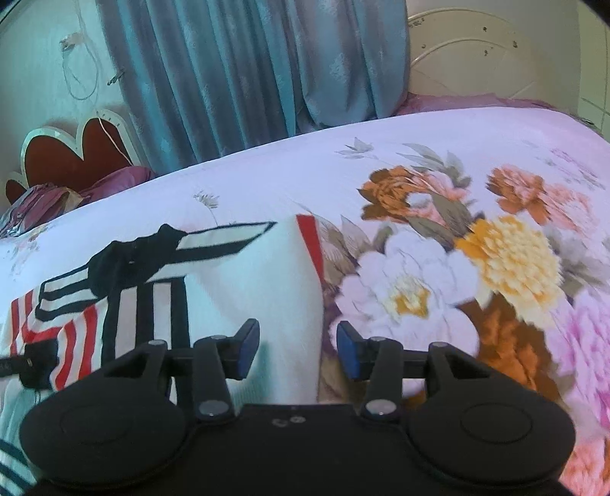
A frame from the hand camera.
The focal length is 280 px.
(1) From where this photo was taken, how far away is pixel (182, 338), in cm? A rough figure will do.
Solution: 21 cm
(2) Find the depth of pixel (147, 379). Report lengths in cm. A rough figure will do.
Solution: 6 cm
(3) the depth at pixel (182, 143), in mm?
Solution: 1398 mm
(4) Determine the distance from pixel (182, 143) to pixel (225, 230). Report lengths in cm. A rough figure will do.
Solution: 138 cm
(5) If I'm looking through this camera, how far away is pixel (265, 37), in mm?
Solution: 1061 mm
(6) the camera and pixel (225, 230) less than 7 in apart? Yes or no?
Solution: no
